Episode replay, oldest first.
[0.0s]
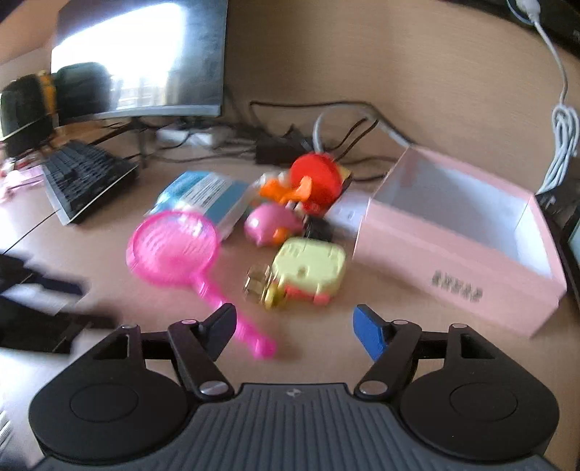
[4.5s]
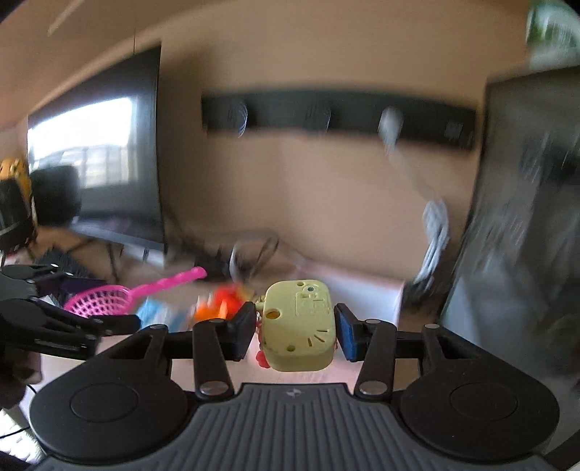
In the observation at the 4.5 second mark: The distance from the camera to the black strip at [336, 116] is 0.397 m.
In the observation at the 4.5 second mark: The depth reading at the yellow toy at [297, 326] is 0.121 m.
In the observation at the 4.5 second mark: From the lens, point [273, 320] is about 0.124 m away.
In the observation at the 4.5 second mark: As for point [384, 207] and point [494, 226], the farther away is point [384, 207].
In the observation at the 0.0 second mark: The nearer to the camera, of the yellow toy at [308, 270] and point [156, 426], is point [156, 426].
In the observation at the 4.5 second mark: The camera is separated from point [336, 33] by 0.335 m.
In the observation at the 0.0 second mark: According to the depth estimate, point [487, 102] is 0.270 m from the camera.
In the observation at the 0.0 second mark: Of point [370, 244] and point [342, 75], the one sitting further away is point [342, 75].
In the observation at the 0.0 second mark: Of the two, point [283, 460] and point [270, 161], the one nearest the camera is point [283, 460].
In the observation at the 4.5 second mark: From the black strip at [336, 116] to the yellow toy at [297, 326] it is 0.378 m.
